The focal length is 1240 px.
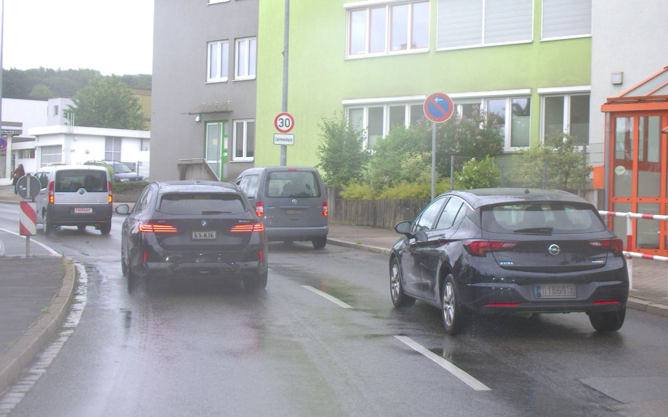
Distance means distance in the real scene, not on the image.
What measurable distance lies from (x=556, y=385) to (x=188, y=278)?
7.36 meters

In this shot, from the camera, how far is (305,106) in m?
43.3

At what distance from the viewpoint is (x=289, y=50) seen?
4390 cm

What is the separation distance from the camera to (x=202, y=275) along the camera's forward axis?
620 inches

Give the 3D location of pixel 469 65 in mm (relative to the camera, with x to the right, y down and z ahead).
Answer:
(4156, -4350, 37972)

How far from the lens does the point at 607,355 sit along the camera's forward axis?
11.3 meters

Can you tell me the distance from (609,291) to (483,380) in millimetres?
2335

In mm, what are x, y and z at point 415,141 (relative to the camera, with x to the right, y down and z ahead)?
(2432, -1983, 37142)

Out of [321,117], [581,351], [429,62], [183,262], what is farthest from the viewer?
[321,117]

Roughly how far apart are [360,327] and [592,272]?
2680mm

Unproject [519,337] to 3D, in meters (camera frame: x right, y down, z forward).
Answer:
(1.71, 1.18, 11.46)

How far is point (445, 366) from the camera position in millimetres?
10320

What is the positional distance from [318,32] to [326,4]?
989mm

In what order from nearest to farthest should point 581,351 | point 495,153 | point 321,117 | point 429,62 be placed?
point 581,351, point 495,153, point 429,62, point 321,117

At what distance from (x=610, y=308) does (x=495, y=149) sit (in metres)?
23.7

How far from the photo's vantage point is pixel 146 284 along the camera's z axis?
15.7 metres

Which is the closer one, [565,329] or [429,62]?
[565,329]

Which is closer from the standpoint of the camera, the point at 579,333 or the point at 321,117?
the point at 579,333

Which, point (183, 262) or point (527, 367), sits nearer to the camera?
point (527, 367)

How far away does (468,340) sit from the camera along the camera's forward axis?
11716mm

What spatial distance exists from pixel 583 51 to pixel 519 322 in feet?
81.8

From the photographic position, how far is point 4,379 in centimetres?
862

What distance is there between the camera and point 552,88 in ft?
117
